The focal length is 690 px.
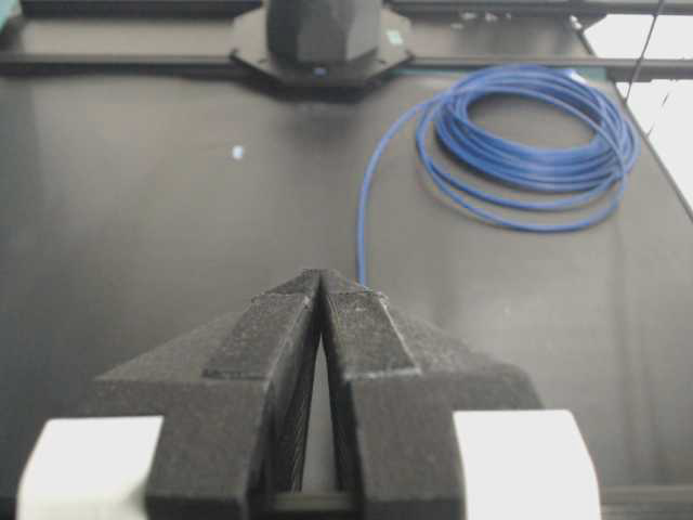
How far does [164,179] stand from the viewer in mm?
572

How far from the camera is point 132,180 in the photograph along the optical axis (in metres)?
0.57

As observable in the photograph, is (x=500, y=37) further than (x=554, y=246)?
Yes

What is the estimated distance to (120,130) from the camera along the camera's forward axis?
637 millimetres

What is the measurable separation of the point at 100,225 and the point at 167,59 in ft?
0.87

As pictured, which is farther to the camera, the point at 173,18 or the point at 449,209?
the point at 173,18

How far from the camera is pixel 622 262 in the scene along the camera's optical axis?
19.73 inches

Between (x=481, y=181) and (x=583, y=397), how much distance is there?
219 mm

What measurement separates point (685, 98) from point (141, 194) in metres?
0.54

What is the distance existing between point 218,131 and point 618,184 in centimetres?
35.5

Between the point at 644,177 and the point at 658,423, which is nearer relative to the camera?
the point at 658,423

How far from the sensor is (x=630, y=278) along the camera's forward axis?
0.49 m

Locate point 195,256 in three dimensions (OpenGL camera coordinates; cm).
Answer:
(-9.9, 0.0, -49.3)

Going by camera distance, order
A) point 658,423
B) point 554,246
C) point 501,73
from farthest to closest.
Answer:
point 501,73 → point 554,246 → point 658,423

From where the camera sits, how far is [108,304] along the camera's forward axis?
1.487 feet

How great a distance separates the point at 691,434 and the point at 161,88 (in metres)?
0.57

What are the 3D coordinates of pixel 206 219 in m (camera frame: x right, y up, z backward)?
(-0.098, 0.028, -0.529)

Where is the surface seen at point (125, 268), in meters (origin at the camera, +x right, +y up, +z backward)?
(-0.147, -0.009, -0.483)

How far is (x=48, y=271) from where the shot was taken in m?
0.48

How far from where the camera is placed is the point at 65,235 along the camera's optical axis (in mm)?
510

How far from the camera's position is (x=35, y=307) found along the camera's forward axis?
0.45m

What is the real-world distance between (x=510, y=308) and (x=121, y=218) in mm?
296

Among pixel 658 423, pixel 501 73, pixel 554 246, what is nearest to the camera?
pixel 658 423
